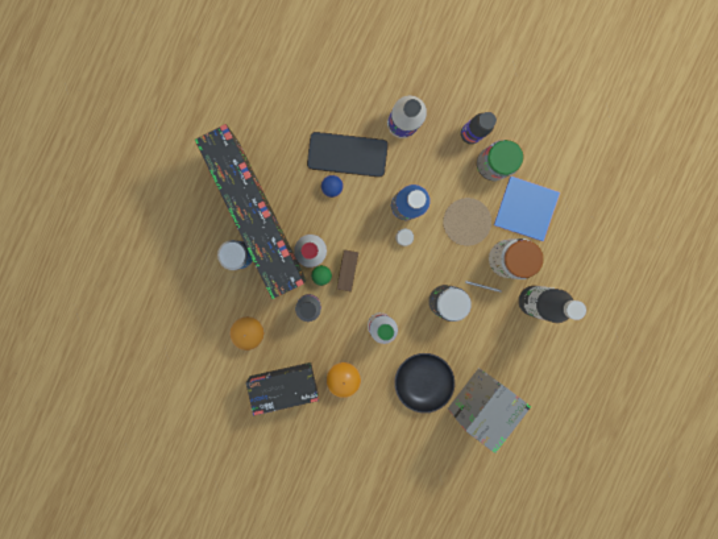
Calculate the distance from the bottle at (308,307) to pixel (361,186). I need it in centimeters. 27 centimetres
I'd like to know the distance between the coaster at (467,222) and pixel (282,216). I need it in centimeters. 36 centimetres
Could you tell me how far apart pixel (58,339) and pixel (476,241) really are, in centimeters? 84 centimetres
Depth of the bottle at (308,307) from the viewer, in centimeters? 128 centimetres
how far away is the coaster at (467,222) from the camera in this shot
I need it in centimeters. 140 centimetres
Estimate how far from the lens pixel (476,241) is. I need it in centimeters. 140 centimetres
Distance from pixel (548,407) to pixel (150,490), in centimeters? 79 centimetres
